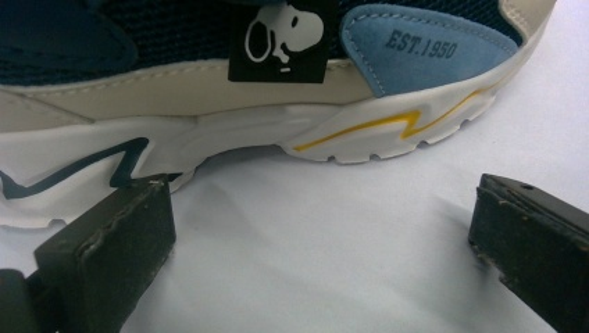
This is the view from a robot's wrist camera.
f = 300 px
The distance of the dog logo tag near (281, 38) from the surface at (454, 99) is about 6.5 centimetres.
The depth of the dog logo tag near (281, 38) is 6.0 centimetres.
From where the picture was taken, the surface at (235, 153) is about 10.9 centimetres away.
